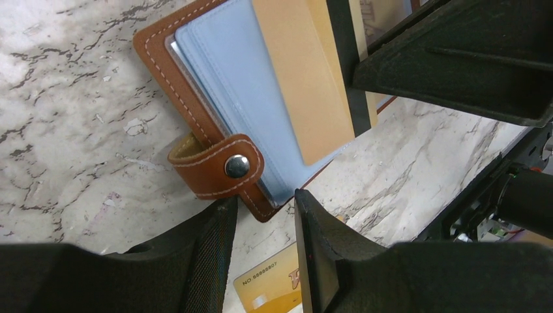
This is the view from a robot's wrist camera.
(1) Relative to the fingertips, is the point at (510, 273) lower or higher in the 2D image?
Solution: lower
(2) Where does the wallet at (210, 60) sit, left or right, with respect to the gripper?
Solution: left
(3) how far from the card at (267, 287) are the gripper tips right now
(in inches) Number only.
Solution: 2.9
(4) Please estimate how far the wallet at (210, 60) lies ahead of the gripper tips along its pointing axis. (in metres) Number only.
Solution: 0.021
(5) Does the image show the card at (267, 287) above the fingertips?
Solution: no
